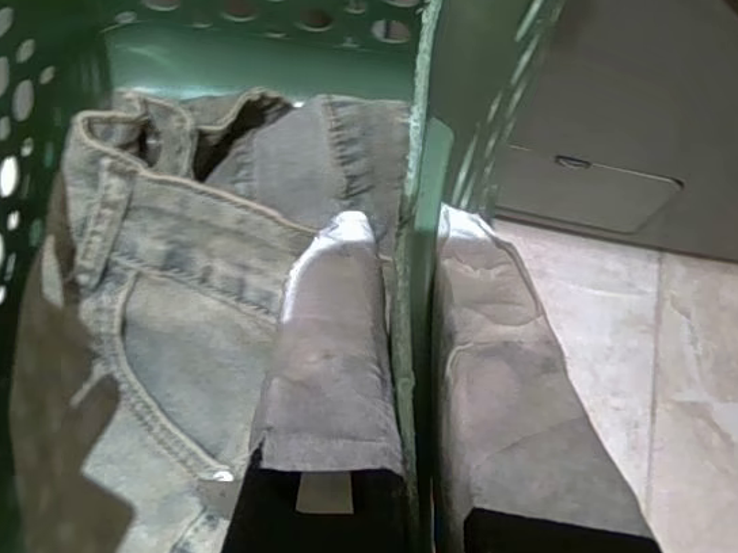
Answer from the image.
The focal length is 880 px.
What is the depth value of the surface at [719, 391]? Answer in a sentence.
The camera sees the surface at [719, 391] at a depth of 756 millimetres.
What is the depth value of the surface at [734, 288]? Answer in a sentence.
The camera sees the surface at [734, 288] at a depth of 784 millimetres.
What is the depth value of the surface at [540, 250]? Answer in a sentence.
The camera sees the surface at [540, 250] at a depth of 781 millimetres.
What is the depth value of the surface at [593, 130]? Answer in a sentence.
The camera sees the surface at [593, 130] at a depth of 599 millimetres.
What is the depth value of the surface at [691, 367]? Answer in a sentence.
The camera sees the surface at [691, 367] at a depth of 762 millimetres.
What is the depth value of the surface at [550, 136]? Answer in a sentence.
The camera sees the surface at [550, 136] at a depth of 618 millimetres.
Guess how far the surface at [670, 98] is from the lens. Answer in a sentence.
The camera is separated from the surface at [670, 98] by 547 millimetres.
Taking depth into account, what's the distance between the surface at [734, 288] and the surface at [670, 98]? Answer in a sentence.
The surface at [734, 288] and the surface at [670, 98] sit about 298 millimetres from each other.
